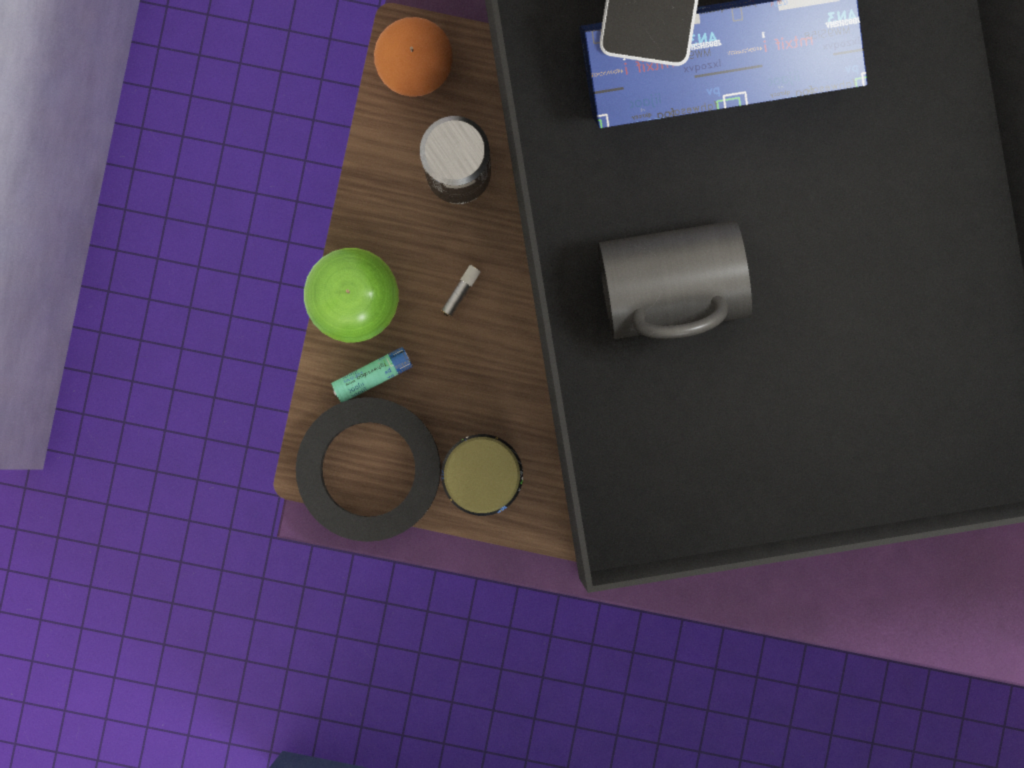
1. Is the separation between the battery seen at x=460, y=291 and the camera under 100 centimeters? (yes/no)
No.
2. How far into the scene is the mug seen at x=675, y=281, counting from the camera? Use a full sentence.
The mug seen at x=675, y=281 appears at a camera distance of 184 centimeters.
3. Assess if the surface at x=29, y=113 is at a larger distance from the camera than the box seen at x=732, y=61. (yes/no)
Yes.
4. Please estimate how far the box seen at x=732, y=61 lies from the surface at x=2, y=502. Use a full sentence.
Measured point to point, the box seen at x=732, y=61 and the surface at x=2, y=502 are 112 centimeters apart.
5. Depth estimate for the surface at x=2, y=502, please. Use a full sentence.
Along the camera's viewing axis, the surface at x=2, y=502 is 260 centimeters out.
